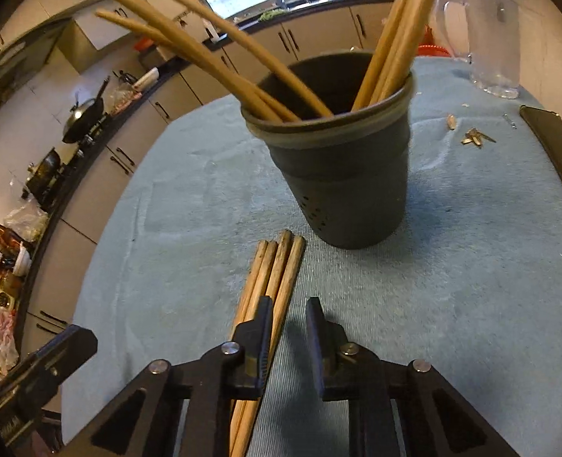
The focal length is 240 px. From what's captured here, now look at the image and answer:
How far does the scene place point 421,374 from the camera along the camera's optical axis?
5.8 centimetres

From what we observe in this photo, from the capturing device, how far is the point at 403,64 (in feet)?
0.221

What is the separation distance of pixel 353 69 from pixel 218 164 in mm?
201

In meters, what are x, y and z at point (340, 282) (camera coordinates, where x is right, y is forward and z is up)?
(0.037, 0.142, -0.033)

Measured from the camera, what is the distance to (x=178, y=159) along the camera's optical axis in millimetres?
332

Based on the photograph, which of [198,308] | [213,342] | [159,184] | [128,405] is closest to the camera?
[128,405]

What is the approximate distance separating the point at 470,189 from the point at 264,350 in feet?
0.576

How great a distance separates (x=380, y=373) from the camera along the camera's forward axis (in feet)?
0.207

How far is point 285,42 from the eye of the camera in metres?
0.998

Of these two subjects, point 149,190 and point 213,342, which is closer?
point 213,342

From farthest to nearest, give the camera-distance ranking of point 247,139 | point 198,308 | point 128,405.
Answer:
point 247,139 > point 198,308 > point 128,405

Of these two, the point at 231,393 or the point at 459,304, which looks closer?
the point at 231,393

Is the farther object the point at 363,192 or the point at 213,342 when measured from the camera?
the point at 213,342

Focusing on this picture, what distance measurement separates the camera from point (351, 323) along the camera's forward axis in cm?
12.5

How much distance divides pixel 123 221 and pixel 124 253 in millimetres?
77

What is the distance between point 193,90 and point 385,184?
165.4 cm

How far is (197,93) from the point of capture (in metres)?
1.347

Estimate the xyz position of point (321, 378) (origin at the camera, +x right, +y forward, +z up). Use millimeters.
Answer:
(13, 67, -50)

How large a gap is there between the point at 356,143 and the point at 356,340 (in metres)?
0.103

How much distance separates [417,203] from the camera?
148 millimetres

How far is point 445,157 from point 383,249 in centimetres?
10.5

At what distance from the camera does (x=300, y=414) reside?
105mm

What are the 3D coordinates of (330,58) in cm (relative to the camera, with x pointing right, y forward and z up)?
(2.7, 10.9, 9.8)
